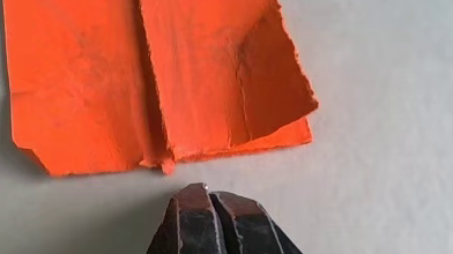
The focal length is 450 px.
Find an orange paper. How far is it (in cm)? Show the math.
Location: (150, 50)
Edges: (6, 30), (280, 10)
Span in pixels = sqrt((280 - 6)**2 + (30 - 10)**2) = 275 px
Real span ~ 7.5 cm
Depth = focal length * real span / span in pixels = 450 * 7.5 / 275 = 12.3 cm
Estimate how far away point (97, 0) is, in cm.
12.3
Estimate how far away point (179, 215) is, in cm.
8.1
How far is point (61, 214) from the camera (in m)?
0.103
